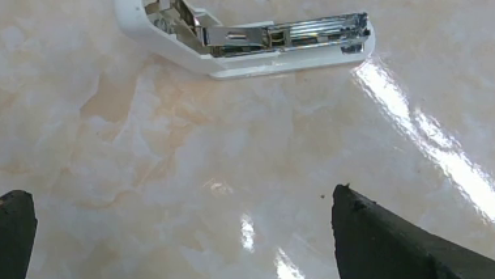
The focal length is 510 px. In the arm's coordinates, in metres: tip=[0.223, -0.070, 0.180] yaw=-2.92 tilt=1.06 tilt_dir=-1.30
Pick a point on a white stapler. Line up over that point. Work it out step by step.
White stapler: pixel (242, 38)
Where the gripper would land: (208, 218)
Gap right in the image ≈ 0.022 m
Gap up in the image ≈ 0.099 m
Image right, in the arm's axes = (cos(yaw), sin(yaw)) = (cos(-2.92), sin(-2.92)) = (-0.976, -0.220)
Image up, in the arm's axes = (-sin(yaw), cos(yaw)) = (0.220, -0.976)
Move = gap right * image right + gap up * image up = 0.022 * (-0.976, -0.220) + 0.099 * (0.220, -0.976) = (0.000, -0.101) m
Goal = tip + move = (0.223, -0.070) + (0.000, -0.101) = (0.223, -0.171) m
Distance to move = sqrt(0.000^2 + (-0.101)^2) = 0.101 m
Already lined up (within 0.02 m)? 0.101 >= 0.02, so no
